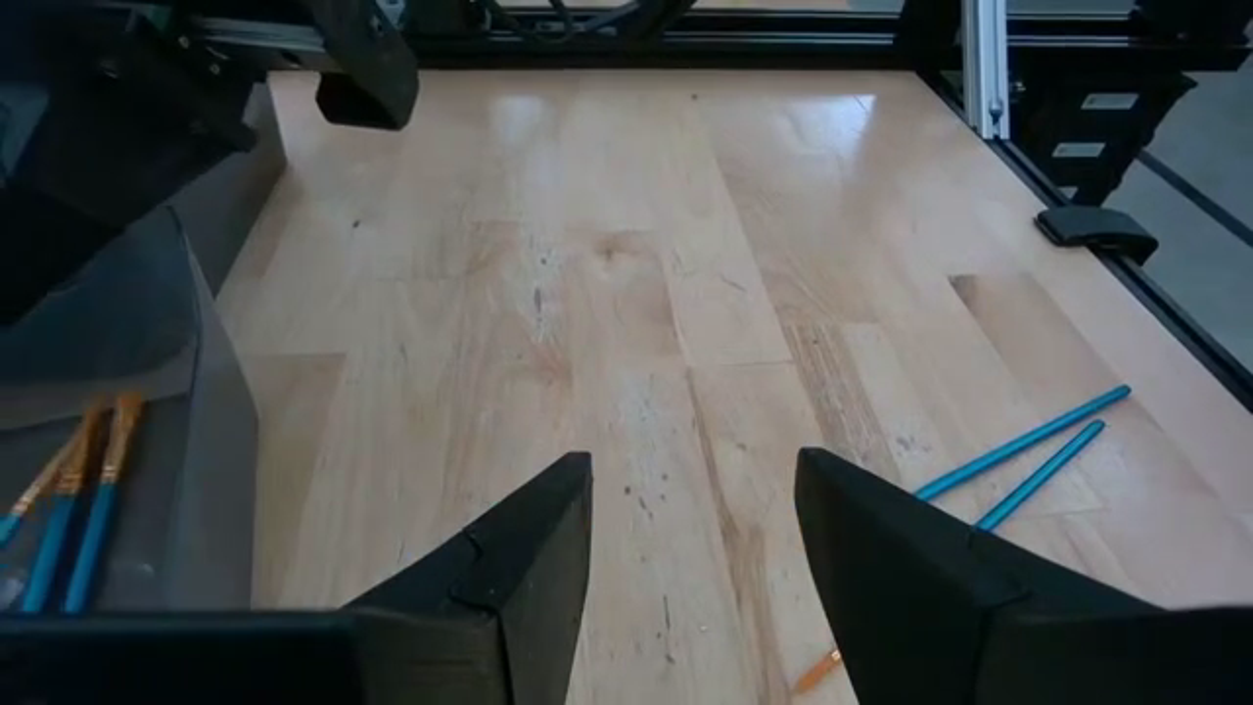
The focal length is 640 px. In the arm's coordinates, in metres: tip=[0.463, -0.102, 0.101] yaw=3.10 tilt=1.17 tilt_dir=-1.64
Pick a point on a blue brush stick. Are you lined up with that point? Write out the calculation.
Blue brush stick: at (128, 408)
Where the gripper would land if it went straight down: (647, 689)
Gap right in the picture ≈ -0.191 m
Gap up in the picture ≈ 0.090 m
Picture right, in the arm's axes = (cos(yaw), sin(yaw)) = (cos(3.10), sin(3.10)) = (-0.999, 0.042)
Picture up, in the arm's axes = (-sin(yaw), cos(yaw)) = (-0.042, -0.999)
Move = gap right × picture right + gap up × picture up = -0.191 × (-0.999, 0.042) + 0.090 × (-0.042, -0.999) = (0.187, -0.098) m
Target = tip + move = (0.463, -0.102) + (0.187, -0.098) = (0.650, -0.200) m
Length of the move = √(0.187² + (-0.098)²) = 0.211 m
Lined up (within 0.02 m)? 0.211 ≥ 0.02, so no
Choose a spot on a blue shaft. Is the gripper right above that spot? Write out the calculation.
Blue shaft: at (1116, 394)
Where the gripper would land if it went straight down: (647, 689)
Gap right in the picture ≈ 0.196 m
Gap up in the picture ≈ 0.113 m
Picture right, in the arm's axes = (cos(yaw), sin(yaw)) = (cos(3.10), sin(3.10)) = (-0.999, 0.042)
Picture up, in the arm's axes = (-sin(yaw), cos(yaw)) = (-0.042, -0.999)
Move = gap right × picture right + gap up × picture up = 0.196 × (-0.999, 0.042) + 0.113 × (-0.042, -0.999) = (-0.201, -0.105) m
Target = tip + move = (0.463, -0.102) + (-0.201, -0.105) = (0.262, -0.207) m
Length of the move = √((-0.201)² + (-0.105)²) = 0.227 m
Lined up (within 0.02 m)? 0.227 ≥ 0.02, so no
